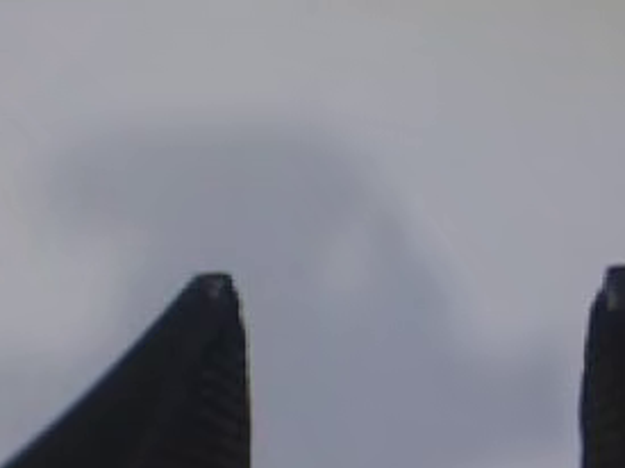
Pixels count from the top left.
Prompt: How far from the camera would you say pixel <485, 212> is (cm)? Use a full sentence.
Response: Looking through the camera, pixel <485, 212> is about 35.9 cm away.

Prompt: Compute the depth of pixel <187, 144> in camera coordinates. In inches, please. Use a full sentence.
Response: The distance between the lens and pixel <187, 144> is 14.6 in.

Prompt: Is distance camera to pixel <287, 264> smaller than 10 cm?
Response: Nope

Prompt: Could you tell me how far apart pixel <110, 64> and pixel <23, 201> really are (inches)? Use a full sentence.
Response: As the crow flies, pixel <110, 64> to pixel <23, 201> is 2.1 in.

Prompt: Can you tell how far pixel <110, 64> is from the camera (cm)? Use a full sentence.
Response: Measured from the camera, pixel <110, 64> is 38.2 cm away.

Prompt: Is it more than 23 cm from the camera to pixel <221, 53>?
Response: Yep

